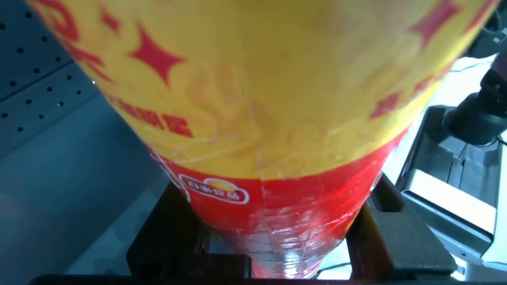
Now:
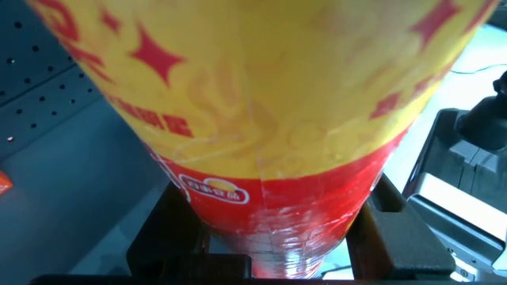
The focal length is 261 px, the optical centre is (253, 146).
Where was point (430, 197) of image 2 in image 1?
[420, 193]
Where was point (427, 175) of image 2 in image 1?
[417, 171]
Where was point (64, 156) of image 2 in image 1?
[53, 159]
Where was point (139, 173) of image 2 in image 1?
[131, 175]
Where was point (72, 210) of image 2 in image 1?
[62, 214]
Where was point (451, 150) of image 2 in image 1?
[439, 145]
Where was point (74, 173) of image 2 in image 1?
[64, 177]
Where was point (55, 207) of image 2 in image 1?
[44, 212]
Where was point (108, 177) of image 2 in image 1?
[98, 180]
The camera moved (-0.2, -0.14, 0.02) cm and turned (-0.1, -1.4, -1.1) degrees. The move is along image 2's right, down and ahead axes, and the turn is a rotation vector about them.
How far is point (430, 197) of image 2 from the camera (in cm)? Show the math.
Same point in image 1: (420, 193)
Lens distortion: small
Corrected for the turn = (420, 193) rotated by (0.1, 1.4, 1.1) degrees = (428, 197)
Disparity in x = 428 - 430 = -2 px, too small to triangulate
Estimated depth ≈ 36.9 cm
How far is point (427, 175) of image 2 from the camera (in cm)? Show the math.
Same point in image 1: (417, 171)
Lens distortion: small
Corrected for the turn = (417, 171) rotated by (0.1, 1.4, 1.1) degrees = (425, 174)
Disparity in x = 425 - 427 = -2 px, too small to triangulate
Estimated depth ≈ 39.2 cm
